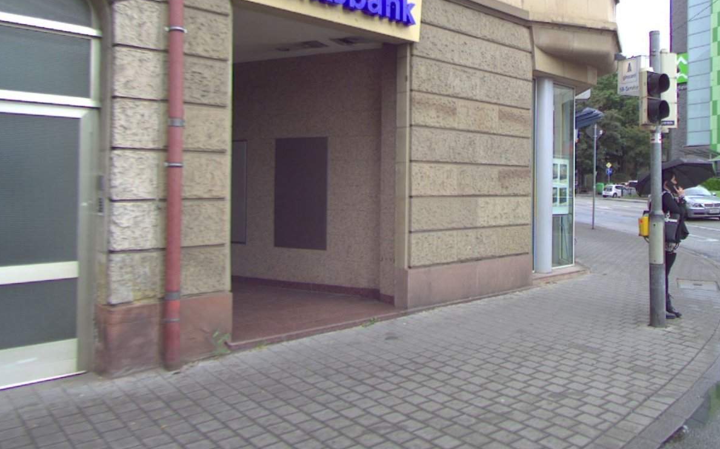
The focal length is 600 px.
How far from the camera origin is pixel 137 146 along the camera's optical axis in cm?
484

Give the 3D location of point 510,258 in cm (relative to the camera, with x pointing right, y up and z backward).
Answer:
(200, -43, -793)

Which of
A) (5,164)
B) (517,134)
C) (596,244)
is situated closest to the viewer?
(5,164)

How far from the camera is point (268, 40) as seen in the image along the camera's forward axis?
7202 mm

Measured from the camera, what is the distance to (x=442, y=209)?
276 inches

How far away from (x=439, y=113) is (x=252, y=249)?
128 inches

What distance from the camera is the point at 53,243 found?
4756mm

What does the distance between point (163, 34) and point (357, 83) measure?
120 inches

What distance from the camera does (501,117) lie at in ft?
25.2

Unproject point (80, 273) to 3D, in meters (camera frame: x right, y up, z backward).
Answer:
(-2.17, -0.36, -4.92)

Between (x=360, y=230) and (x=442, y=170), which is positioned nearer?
(x=442, y=170)

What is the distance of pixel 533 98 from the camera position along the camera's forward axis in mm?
8113

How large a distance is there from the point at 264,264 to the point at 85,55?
405 centimetres

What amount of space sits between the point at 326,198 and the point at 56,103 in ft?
12.0

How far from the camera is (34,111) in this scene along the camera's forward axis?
4.72 meters

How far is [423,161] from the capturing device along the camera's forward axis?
684cm

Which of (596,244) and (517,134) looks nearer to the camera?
(517,134)

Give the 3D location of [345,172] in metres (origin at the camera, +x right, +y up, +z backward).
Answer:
(-0.17, 0.63, -7.62)

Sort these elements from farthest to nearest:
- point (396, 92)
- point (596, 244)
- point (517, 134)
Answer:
point (596, 244), point (517, 134), point (396, 92)

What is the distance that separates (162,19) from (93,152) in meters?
1.17

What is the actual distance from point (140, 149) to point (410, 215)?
9.99ft

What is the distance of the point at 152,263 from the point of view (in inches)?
196

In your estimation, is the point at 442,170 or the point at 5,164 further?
the point at 442,170
